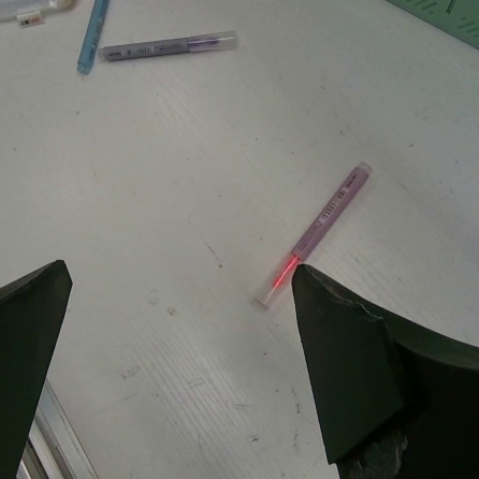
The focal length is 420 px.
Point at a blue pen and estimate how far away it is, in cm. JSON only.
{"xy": [86, 57], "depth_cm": 36.5}
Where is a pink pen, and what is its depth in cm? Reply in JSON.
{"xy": [359, 175], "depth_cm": 28.5}
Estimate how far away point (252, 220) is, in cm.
30.4
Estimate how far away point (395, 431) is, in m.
0.074
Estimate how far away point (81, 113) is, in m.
0.361
